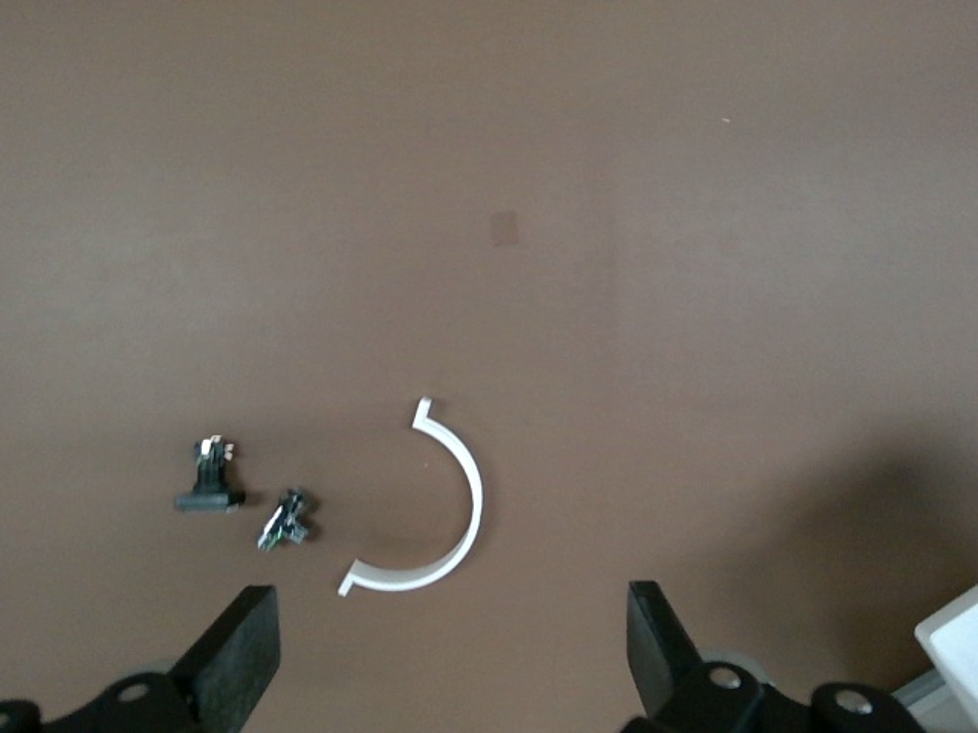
Measured at the fingertips, my distance to the white curved strip is 40.6 centimeters.
